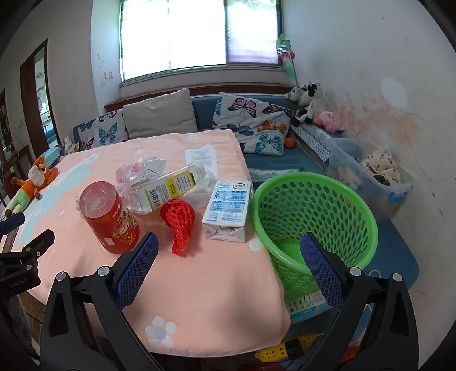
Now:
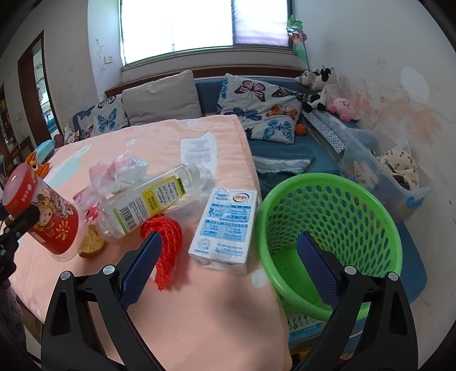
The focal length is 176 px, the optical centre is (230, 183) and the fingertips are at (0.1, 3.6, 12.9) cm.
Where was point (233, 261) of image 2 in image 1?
[235, 225]
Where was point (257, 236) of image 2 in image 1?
[252, 215]
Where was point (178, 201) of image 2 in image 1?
[191, 190]
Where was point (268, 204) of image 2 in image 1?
[259, 194]
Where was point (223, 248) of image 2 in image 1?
[227, 217]
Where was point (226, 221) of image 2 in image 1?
[228, 200]
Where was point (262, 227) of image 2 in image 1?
[255, 209]
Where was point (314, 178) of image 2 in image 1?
[297, 175]
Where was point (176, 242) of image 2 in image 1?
[191, 217]
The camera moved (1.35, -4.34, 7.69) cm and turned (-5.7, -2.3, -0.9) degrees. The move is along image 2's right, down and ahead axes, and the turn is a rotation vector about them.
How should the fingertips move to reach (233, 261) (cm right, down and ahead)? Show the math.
Match in image 1: (235, 225)
Lens distortion: too large to triangulate
Depth ≈ 16.3 cm
Right of the camera ≈ 0.3 cm
Down from the camera ≈ 7.7 cm
Offset = (right, down, depth) - fingertips = (0.3, 7.7, 16.3) - (0.1, 3.6, 12.9) = (0.2, 4.1, 3.4) cm
Between the fingers? no
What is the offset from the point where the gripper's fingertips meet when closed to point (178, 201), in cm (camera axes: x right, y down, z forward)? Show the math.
Match in image 1: (191, 190)
Lens distortion: small
Corrected for the turn = (191, 190) rotated by (5.7, 2.3, 0.9) degrees = (198, 172)
Parallax in y = 172 - 201 = -29 px
Pixels from centre = 172 - 183 = -11 px
Depth = (focal length × move down - pixels from centre × move ahead) / parallax = (176 × (-4.34) - (-11) × 7.69) / (-29) = (-763.84 - (-84.59)) / (-29) = -679.25 / (-29) = 23.4 cm
Right of the camera ≈ -7.1 cm
Down from the camera ≈ 2.4 cm
Offset = (right, down, depth) - fingertips = (-7.1, 2.4, 23.4) - (0.1, 3.6, 12.9) = (-7.2, -1.2, 10.5) cm
Between the fingers? no
